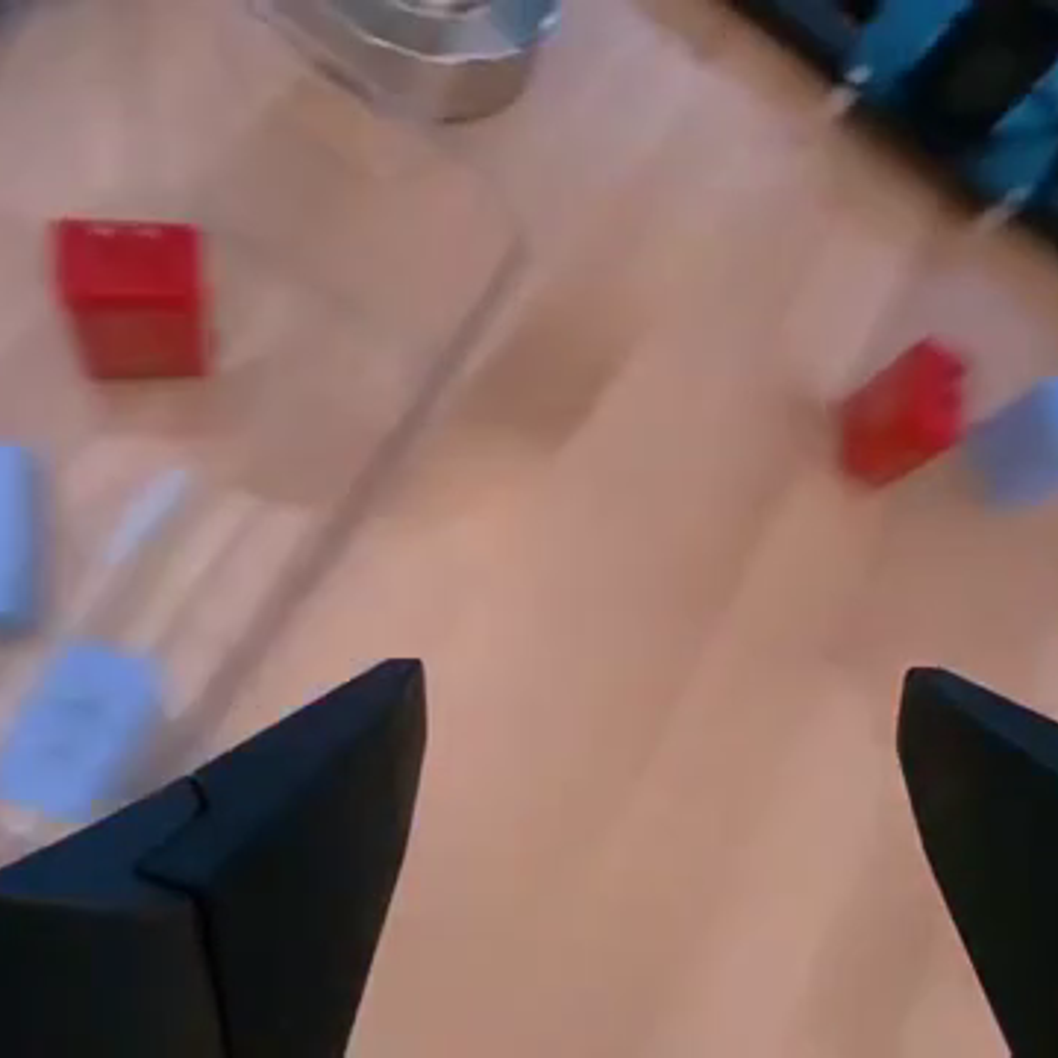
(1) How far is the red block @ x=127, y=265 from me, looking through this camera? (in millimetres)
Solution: 302 mm.
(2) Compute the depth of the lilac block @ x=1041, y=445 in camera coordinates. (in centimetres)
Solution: 43.1 cm.
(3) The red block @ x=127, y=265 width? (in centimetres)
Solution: 4.3 cm.
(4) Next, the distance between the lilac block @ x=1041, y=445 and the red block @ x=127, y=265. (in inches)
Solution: 15.0 in.
